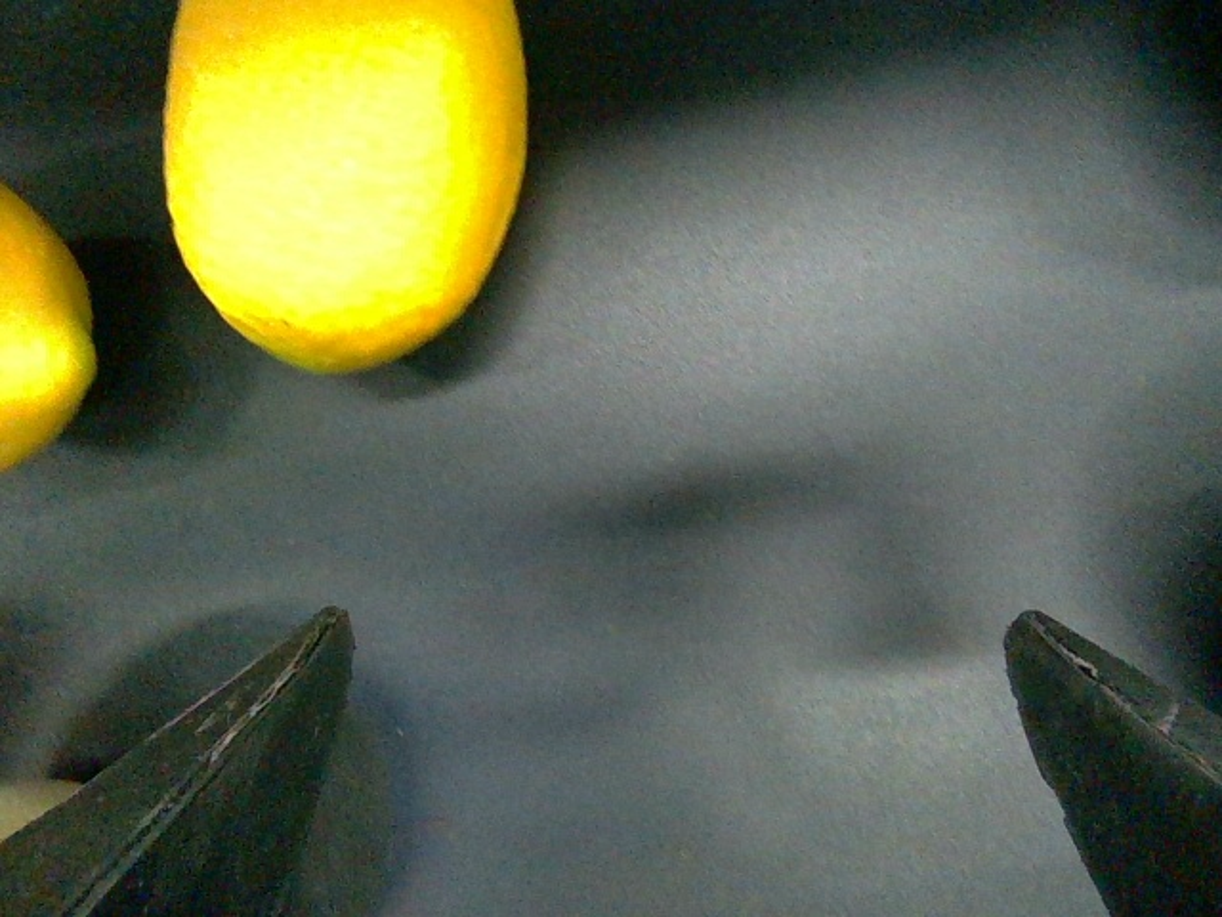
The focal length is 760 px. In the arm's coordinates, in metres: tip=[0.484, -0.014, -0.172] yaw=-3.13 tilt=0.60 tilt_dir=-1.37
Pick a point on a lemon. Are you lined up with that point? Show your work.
Lemon: pixel (346, 172)
Spot straight below the gripper: (684, 593)
Gap right in the image ≈ -0.054 m
Gap up in the image ≈ 0.071 m
Image right, in the arm's axes = (cos(yaw), sin(yaw)) = (cos(-3.13), sin(-3.13)) = (-1.000, -0.012)
Image up, in the arm's axes = (-sin(yaw), cos(yaw)) = (0.012, -1.000)
Move = gap right × image right + gap up × image up = -0.054 × (-1.000, -0.012) + 0.071 × (0.012, -1.000) = (0.055, -0.070) m
Goal = tip + move = (0.484, -0.014) + (0.055, -0.070) = (0.539, -0.084) m
Distance to move = √(0.055² + (-0.070)²) = 0.089 m
Lined up (within 0.02 m)? 0.089 ≥ 0.02, so no
